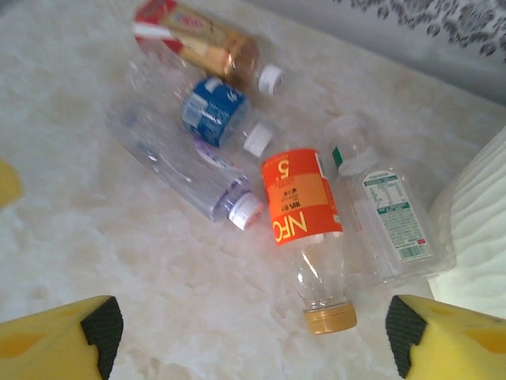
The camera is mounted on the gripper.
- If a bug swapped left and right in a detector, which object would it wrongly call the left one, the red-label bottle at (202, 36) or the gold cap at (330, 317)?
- The gold cap
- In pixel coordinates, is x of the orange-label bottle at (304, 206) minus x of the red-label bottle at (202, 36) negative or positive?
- Positive
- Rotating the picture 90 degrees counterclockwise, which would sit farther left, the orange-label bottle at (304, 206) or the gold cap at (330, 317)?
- The orange-label bottle
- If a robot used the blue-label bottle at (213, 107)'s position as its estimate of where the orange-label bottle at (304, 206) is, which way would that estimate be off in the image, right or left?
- Left
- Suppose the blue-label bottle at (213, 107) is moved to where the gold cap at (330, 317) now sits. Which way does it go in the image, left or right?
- Right
